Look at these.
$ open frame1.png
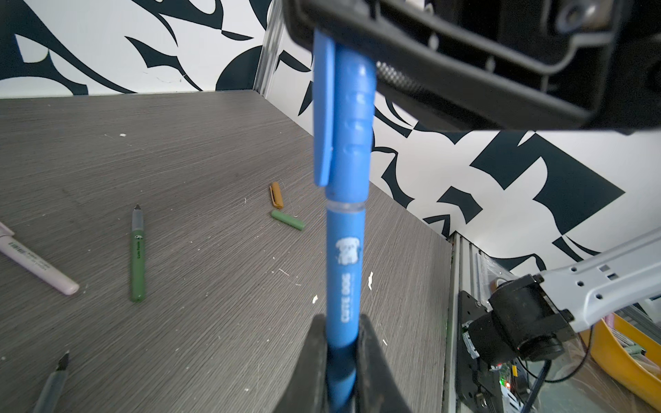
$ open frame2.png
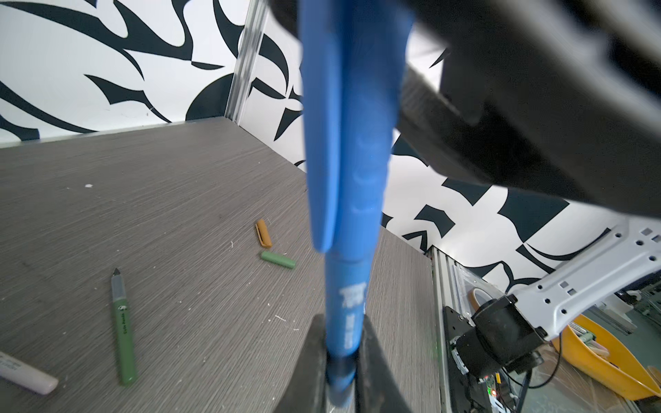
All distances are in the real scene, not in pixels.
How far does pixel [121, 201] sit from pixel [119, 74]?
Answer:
0.252 metres
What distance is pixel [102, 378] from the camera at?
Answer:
0.211 metres
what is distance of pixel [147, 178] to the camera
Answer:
0.400 metres
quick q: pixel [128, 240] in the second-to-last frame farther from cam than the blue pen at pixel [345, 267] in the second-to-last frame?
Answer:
Yes
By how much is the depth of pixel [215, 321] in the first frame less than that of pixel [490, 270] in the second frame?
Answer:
0.429 metres
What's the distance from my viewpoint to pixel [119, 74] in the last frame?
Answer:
0.433 metres
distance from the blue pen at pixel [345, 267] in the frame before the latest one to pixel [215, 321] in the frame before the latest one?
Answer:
0.259 metres
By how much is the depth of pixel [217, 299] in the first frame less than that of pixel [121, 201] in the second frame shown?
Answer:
0.076 metres
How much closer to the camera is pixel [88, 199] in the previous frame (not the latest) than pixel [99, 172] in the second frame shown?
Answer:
0.082 metres
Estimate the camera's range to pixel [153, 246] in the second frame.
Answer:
0.319 metres
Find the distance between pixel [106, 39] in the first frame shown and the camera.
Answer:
0.403 metres
